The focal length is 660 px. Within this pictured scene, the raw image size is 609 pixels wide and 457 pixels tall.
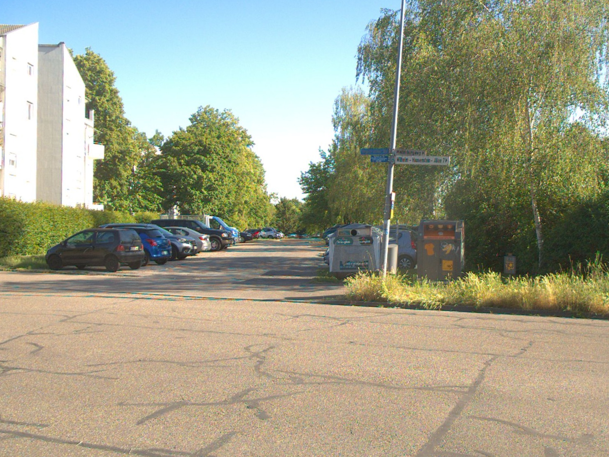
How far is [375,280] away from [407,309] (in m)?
1.41

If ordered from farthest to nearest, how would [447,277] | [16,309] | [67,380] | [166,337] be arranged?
[447,277] > [16,309] > [166,337] > [67,380]

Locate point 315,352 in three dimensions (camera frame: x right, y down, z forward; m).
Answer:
(0.14, 1.51, 8.49)

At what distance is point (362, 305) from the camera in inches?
602

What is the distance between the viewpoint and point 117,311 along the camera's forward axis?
44.2ft

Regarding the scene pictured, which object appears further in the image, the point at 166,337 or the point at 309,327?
the point at 309,327

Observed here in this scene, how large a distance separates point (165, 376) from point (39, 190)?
2121 inches

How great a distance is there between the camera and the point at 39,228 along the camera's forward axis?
33.3 meters

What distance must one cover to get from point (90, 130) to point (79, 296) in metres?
54.1

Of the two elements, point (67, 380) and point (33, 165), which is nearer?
point (67, 380)

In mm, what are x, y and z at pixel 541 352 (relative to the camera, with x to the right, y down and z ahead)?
(3088, 1547, 8457)

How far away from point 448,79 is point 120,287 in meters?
12.5

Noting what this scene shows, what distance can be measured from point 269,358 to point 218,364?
698mm

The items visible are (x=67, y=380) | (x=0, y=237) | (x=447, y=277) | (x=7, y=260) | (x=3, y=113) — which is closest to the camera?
(x=67, y=380)

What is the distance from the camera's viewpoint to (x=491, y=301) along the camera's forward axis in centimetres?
1423

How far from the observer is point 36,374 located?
732 cm

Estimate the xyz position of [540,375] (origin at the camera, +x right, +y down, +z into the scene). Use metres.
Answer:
(2.60, 1.54, 7.15)

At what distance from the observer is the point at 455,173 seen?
81.0ft

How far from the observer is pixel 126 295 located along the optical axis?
56.8 feet

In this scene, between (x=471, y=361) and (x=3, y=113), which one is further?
(x=3, y=113)

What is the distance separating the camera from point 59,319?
11946 mm

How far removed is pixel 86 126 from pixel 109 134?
43.4 feet

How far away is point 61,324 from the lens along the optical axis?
1142 cm
